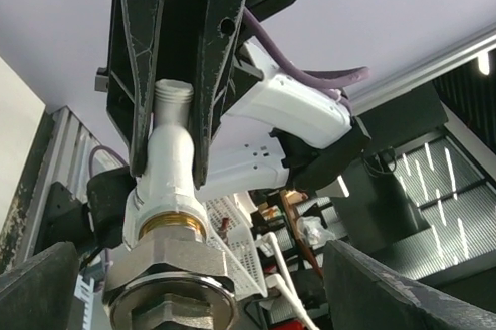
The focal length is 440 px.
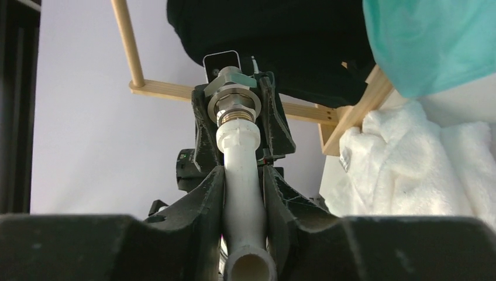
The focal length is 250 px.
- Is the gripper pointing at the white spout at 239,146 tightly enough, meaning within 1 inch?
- Yes.
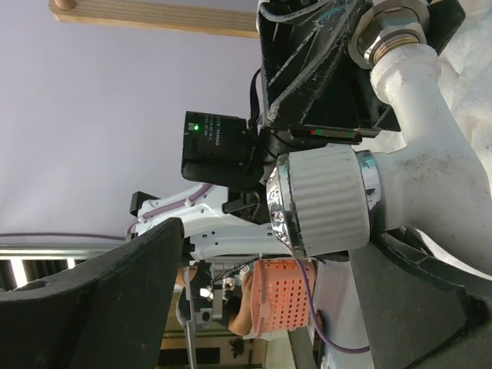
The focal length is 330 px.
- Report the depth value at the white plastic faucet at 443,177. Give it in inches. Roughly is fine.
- Approximately 4 inches.
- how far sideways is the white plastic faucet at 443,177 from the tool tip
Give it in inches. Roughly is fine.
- Right: 2 inches.
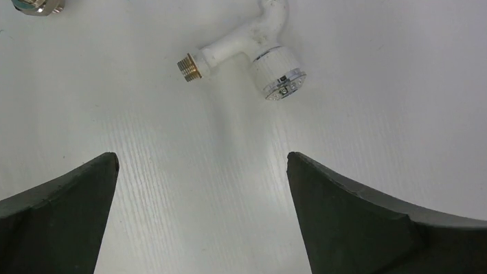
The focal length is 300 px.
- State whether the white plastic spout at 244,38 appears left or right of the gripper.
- Right.
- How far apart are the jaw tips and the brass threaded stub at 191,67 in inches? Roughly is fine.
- Approximately 5 inches.
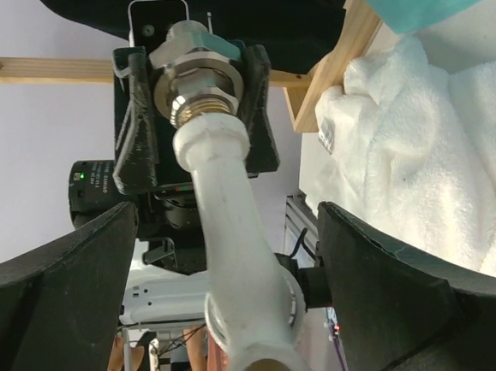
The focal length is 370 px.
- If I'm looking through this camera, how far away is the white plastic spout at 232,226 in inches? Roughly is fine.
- Approximately 4 inches.
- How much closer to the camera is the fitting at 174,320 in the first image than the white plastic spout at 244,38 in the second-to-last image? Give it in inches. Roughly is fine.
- 5 inches.
